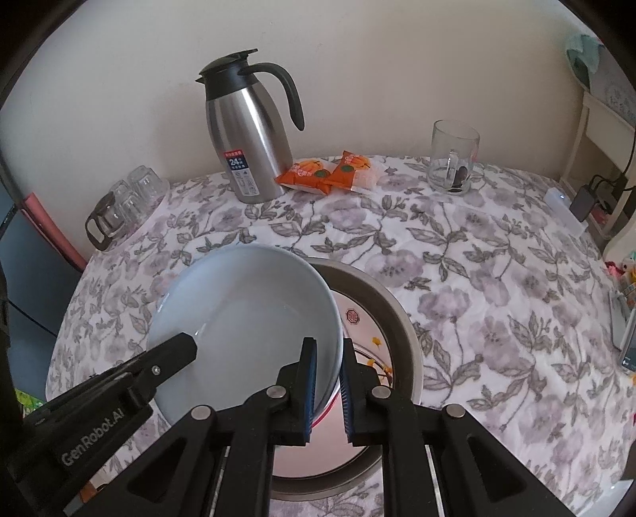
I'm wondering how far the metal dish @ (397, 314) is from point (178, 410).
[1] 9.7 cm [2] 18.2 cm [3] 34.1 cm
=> [2] 18.2 cm
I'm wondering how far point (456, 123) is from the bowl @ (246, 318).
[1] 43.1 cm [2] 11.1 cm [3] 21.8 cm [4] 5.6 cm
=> [1] 43.1 cm
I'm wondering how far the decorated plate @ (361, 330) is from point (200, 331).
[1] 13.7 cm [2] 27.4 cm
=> [1] 13.7 cm
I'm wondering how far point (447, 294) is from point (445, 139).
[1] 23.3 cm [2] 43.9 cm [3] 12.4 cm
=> [1] 23.3 cm
